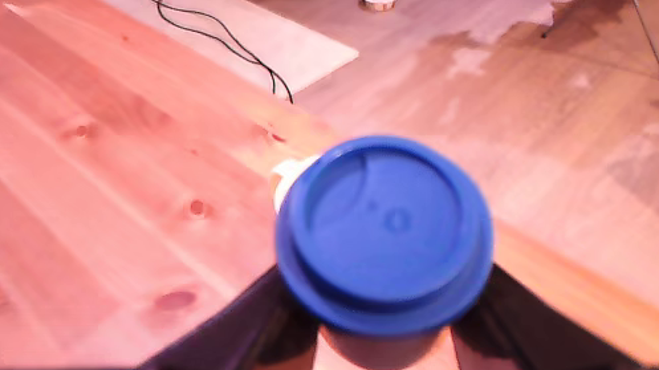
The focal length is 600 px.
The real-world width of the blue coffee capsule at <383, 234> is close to 3 cm.
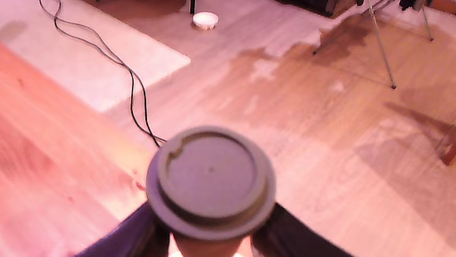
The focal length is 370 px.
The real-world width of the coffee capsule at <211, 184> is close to 4 cm.
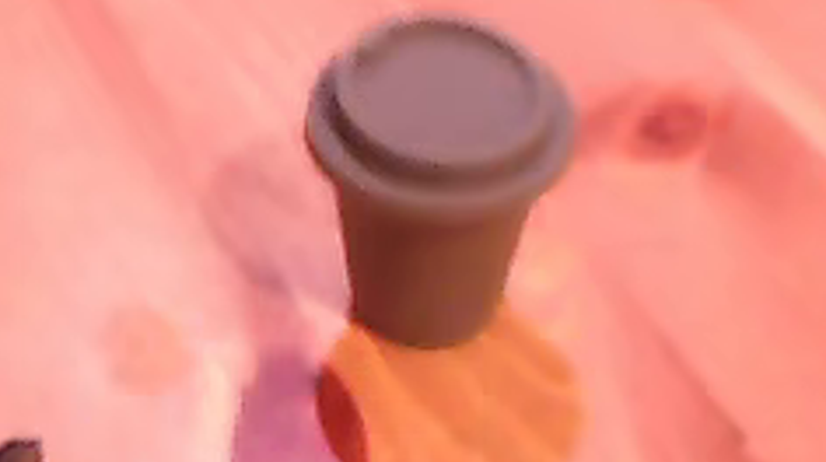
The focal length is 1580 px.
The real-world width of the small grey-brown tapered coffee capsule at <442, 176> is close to 3 cm.
